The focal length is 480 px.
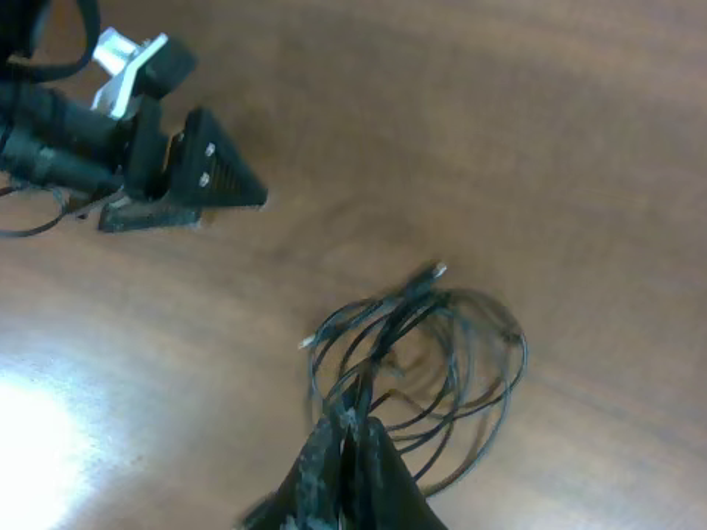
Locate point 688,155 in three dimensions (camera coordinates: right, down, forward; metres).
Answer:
(0.271, -0.089, 0.381)

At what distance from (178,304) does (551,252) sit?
31.9 centimetres

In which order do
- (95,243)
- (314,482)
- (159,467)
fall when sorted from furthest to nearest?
(95,243), (159,467), (314,482)

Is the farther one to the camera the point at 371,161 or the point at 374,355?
the point at 371,161

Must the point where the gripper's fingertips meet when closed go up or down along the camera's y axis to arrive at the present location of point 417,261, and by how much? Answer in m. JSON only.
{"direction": "up", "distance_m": 0.038}

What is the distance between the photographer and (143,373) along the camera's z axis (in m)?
0.417

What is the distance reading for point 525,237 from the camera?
389 mm

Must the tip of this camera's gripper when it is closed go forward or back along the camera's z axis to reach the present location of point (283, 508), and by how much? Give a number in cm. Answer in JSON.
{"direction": "back", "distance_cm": 3.6}

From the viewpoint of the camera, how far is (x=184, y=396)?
40.9cm

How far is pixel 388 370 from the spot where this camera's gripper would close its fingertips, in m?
0.299

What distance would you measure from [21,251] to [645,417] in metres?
0.559

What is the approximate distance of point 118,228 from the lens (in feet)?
1.234

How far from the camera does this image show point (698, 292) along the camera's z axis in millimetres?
364

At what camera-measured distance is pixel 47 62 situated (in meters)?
0.480

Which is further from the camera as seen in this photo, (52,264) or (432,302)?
(52,264)

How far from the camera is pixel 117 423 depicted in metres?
0.414

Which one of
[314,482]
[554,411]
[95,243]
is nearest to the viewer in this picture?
[314,482]

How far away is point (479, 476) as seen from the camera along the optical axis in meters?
0.367

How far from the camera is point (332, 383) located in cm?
39.3

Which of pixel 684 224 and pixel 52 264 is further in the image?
pixel 52 264

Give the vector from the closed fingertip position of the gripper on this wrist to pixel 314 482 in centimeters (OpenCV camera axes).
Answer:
(-0.6, -0.5, -2.9)

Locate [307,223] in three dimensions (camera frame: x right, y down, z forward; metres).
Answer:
(-0.040, -0.037, 0.416)

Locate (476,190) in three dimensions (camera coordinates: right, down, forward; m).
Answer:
(0.103, -0.062, 0.401)

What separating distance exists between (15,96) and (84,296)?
221 mm

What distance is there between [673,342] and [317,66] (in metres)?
0.376

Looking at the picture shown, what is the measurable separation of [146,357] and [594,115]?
43.5 centimetres

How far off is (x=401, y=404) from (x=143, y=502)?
0.765 feet
